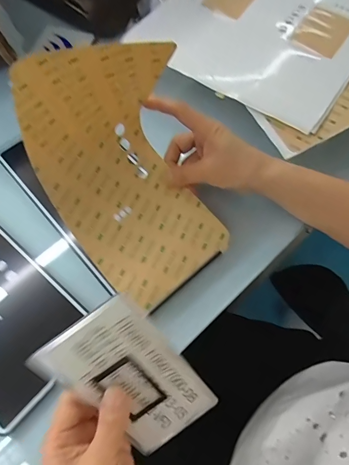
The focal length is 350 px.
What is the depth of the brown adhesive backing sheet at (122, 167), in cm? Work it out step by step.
Opposite edges: (80, 46), (154, 309)
Real span ≈ 23.9 cm
Span in the image = sqrt((154 - 80)^2 + (309 - 46)^2) = 273 px
Distance = focal length * real span / span in the image = 350 * 23.9 / 273 = 30.6 cm
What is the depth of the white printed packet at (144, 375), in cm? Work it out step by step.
Opposite edges: (74, 323), (175, 436)
Real span ≈ 11.8 cm
Span in the image = sqrt((175 - 74)^2 + (436 - 323)^2) = 152 px
Distance = focal length * real span / span in the image = 350 * 11.8 / 152 = 27.2 cm
